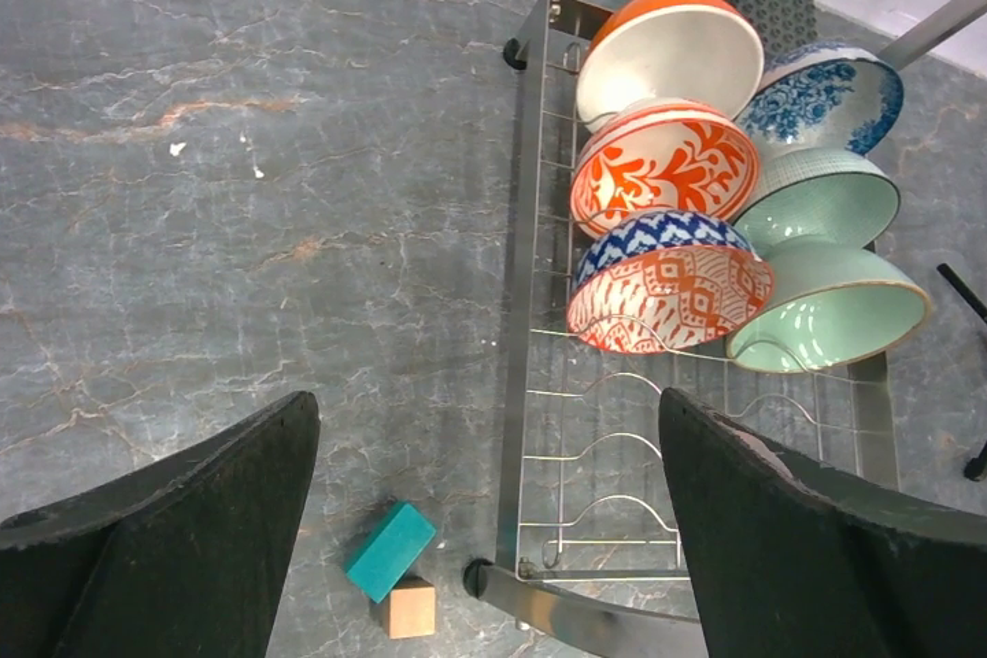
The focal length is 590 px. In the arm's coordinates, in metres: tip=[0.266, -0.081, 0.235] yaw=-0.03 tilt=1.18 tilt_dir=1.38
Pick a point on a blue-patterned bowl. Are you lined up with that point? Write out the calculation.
Blue-patterned bowl: at (671, 281)
Spot straight below the gripper: (356, 457)
Offset right in the image ≈ 0.184 m
Offset up in the image ≈ 0.109 m
Image right, in the arm's axes = (cos(yaw), sin(yaw)) = (cos(-0.03), sin(-0.03)) = (1.000, -0.030)
Image up, in the arm's axes = (-sin(yaw), cos(yaw)) = (0.030, 1.000)
Move = offset right · image right + offset up · image up = 0.184 · (1.000, -0.030) + 0.109 · (0.030, 1.000) = (0.187, 0.103) m
Target = tip + move = (0.266, -0.081) + (0.187, 0.103) = (0.453, 0.022) m
Length of the move = √(0.187² + 0.103²) = 0.213 m
Lined up (within 0.02 m)? 0.213 ≥ 0.02, so no
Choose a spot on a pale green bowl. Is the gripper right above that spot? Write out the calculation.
Pale green bowl: at (849, 305)
Spot straight below the gripper: (356, 457)
Offset right in the image ≈ 0.298 m
Offset up in the image ≈ 0.094 m
Image right, in the arm's axes = (cos(yaw), sin(yaw)) = (cos(-0.03), sin(-0.03)) = (1.000, -0.030)
Image up, in the arm's axes = (-sin(yaw), cos(yaw)) = (0.030, 1.000)
Move = offset right · image right + offset up · image up = 0.298 · (1.000, -0.030) + 0.094 · (0.030, 1.000) = (0.301, 0.085) m
Target = tip + move = (0.266, -0.081) + (0.301, 0.085) = (0.567, 0.004) m
Length of the move = √(0.301² + 0.085²) = 0.313 m
Lined up (within 0.02 m)? 0.313 ≥ 0.02, so no
